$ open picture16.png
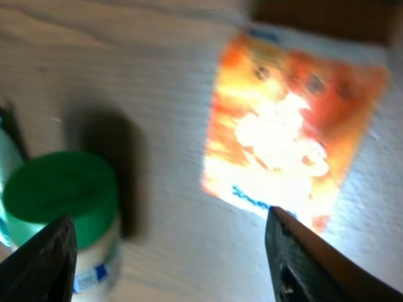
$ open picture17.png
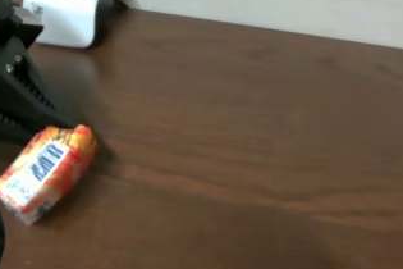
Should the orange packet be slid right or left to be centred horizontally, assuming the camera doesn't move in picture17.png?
right
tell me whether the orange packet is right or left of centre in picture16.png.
right
